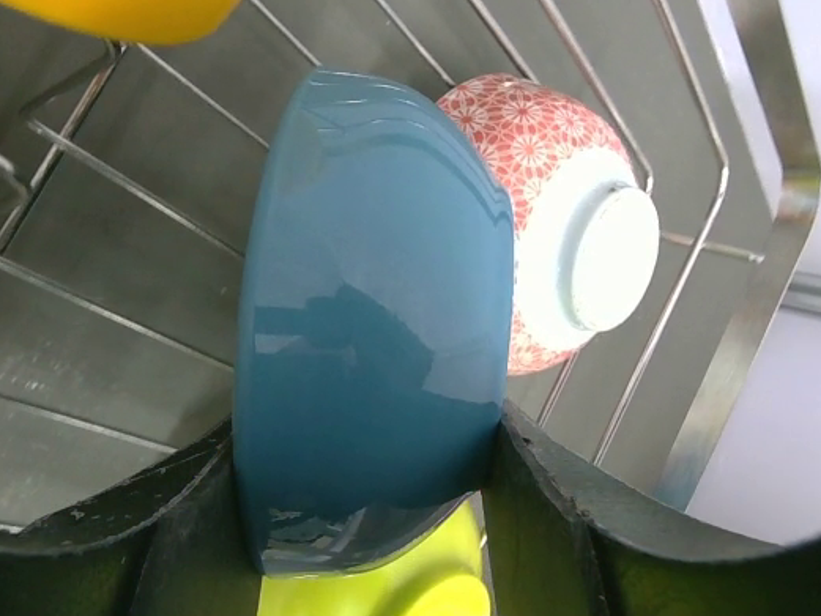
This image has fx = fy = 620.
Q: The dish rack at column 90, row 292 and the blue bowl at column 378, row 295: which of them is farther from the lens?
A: the dish rack
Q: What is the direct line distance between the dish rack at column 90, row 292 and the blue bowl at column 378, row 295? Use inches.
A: 4.6 in
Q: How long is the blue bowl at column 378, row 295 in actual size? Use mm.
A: 89 mm
